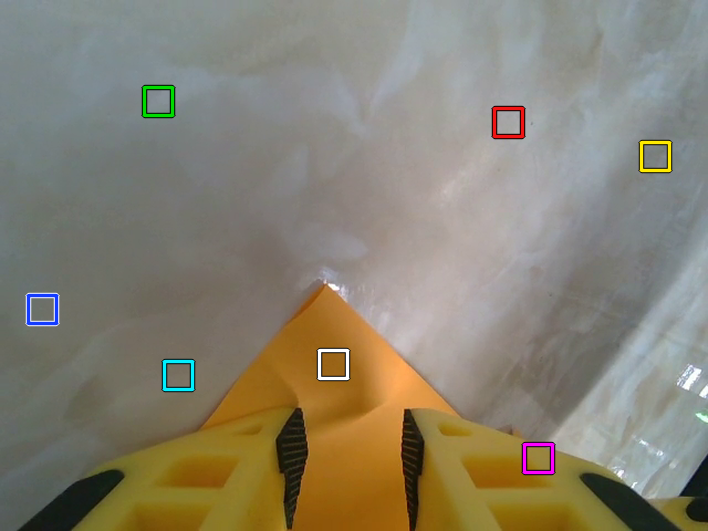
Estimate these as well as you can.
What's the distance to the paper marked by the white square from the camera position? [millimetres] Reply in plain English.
Depth: 92 mm.
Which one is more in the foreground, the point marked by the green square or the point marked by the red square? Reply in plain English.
Closer: the point marked by the green square
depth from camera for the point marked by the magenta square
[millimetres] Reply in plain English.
Looks like 67 mm.
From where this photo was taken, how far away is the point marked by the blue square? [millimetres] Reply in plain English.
Its depth is about 60 mm.
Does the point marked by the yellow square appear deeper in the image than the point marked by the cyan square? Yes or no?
yes
